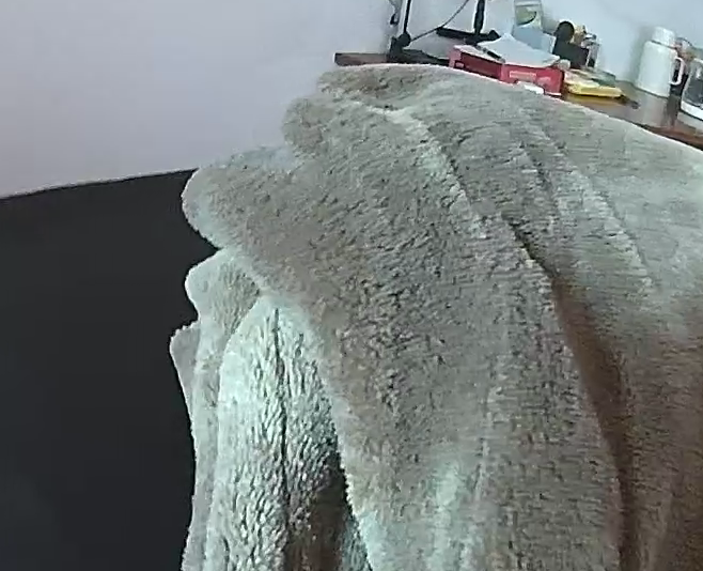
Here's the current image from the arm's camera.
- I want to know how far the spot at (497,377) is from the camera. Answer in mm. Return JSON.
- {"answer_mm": 107}
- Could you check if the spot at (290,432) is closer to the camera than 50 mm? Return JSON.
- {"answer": false}
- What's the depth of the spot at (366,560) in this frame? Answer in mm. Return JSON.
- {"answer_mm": 102}
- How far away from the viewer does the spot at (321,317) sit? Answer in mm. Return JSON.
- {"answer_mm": 121}
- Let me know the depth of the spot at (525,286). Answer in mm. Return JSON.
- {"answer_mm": 122}
